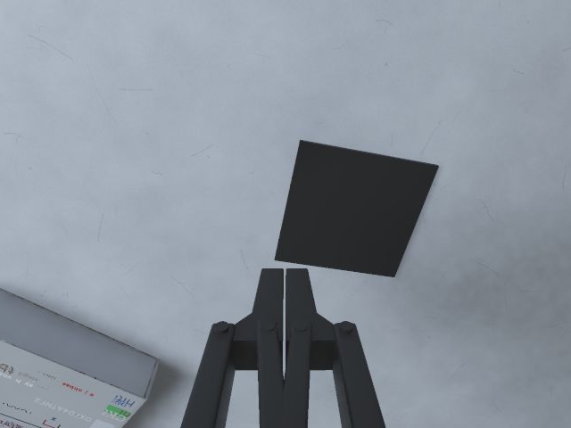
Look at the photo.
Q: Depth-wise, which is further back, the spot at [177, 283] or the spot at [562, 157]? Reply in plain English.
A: My answer is the spot at [177, 283].
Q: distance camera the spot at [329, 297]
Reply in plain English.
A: It's 10.7 inches away.
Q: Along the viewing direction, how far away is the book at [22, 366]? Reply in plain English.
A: Its depth is about 9.9 inches.
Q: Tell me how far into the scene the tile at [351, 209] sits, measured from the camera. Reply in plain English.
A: Depth: 9.3 inches.
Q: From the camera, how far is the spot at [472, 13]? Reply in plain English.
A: 7.4 inches, roughly.
